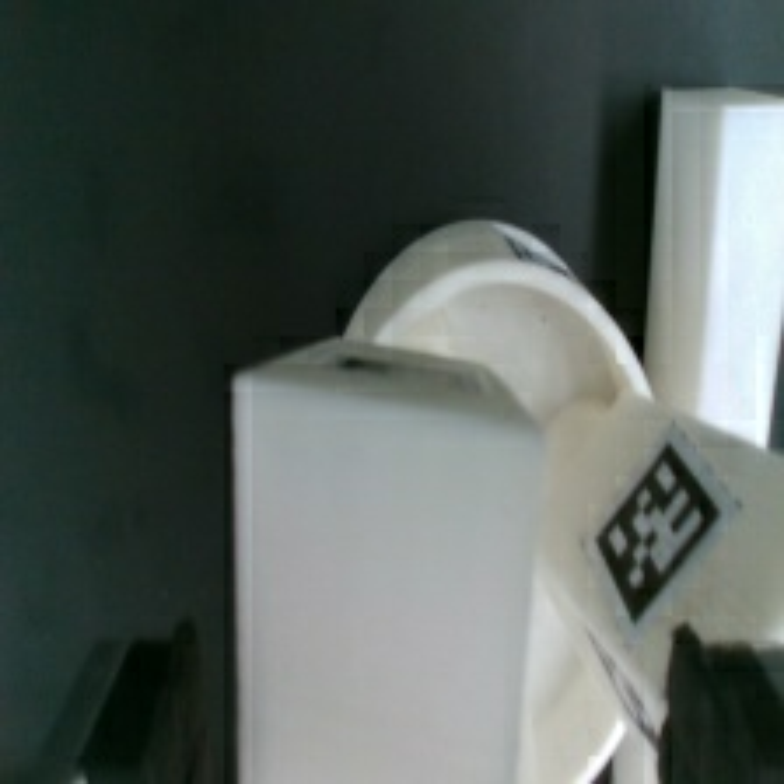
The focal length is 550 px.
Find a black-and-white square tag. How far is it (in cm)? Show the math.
Location: (666, 516)
Edge pixels: (623, 499), (690, 555)
Apparent span = √((690 - 623)² + (555 - 499)²) = 87 px
Real span ≈ 1.7 cm
Depth = focal length × real span / apparent span = 550 × 1.7 / 87 = 10.7 cm
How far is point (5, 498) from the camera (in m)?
0.172
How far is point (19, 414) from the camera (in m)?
0.167
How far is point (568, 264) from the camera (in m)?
0.167
